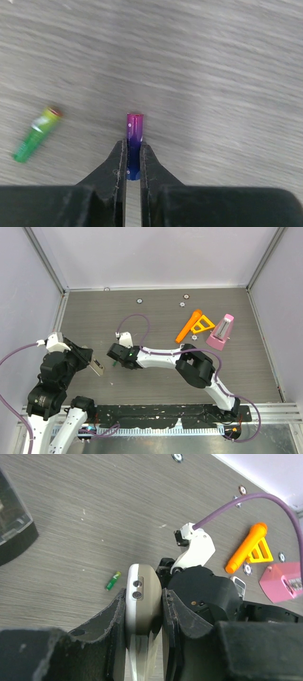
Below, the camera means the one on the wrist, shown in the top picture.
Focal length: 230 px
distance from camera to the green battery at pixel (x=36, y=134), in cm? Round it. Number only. 14
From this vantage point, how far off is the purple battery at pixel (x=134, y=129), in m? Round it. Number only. 0.14
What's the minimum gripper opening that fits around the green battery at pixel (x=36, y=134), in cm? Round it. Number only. 1
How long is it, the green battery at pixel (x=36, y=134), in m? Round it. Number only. 0.04
